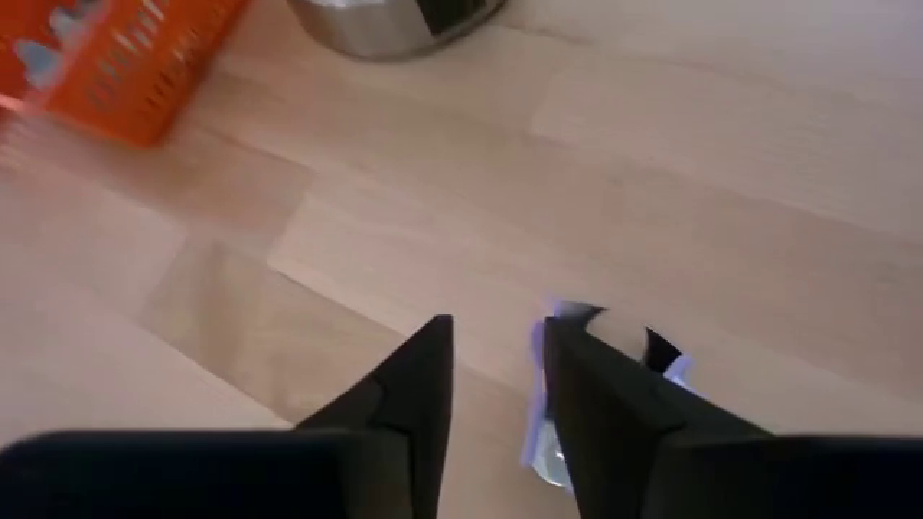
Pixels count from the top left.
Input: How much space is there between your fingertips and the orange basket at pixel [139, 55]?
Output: About 21.6 cm.
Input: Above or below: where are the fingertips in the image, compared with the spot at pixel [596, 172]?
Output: Below.
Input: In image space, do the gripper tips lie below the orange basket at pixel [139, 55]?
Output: Yes.
